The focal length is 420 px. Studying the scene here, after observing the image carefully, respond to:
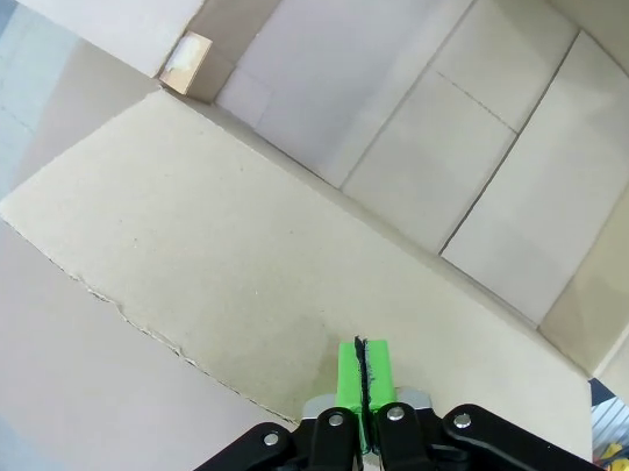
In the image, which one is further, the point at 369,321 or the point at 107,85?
the point at 107,85

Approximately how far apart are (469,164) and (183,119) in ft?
0.733

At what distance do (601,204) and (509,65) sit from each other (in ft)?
0.492

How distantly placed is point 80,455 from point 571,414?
502 mm

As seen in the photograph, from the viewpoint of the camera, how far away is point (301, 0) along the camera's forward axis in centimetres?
30.2

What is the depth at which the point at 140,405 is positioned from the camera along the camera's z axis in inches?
14.90

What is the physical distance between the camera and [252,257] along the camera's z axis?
174 mm

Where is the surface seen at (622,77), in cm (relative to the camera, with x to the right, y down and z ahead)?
(28.2, -14.8, 29.5)

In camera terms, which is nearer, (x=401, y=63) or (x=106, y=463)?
(x=401, y=63)

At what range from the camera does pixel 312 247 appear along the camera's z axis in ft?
0.635

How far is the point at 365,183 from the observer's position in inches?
12.90

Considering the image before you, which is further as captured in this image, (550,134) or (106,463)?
(106,463)

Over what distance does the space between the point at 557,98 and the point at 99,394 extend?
521 mm

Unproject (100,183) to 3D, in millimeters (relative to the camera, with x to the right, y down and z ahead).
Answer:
(-89, -22, 160)

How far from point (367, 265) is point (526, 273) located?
20.7 centimetres

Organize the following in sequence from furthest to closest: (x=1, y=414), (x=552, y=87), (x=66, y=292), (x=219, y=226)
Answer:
(x=1, y=414)
(x=66, y=292)
(x=552, y=87)
(x=219, y=226)

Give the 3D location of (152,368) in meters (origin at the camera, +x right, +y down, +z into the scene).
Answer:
(-0.155, 0.126, 0.369)

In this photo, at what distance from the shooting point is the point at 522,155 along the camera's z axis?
315mm

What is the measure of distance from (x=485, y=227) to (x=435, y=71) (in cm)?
13.3

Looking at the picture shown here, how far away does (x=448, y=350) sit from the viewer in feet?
0.628

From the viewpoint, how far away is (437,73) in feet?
1.013

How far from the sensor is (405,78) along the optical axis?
31.1cm

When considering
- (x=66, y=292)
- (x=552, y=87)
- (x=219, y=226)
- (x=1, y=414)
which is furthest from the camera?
(x=1, y=414)
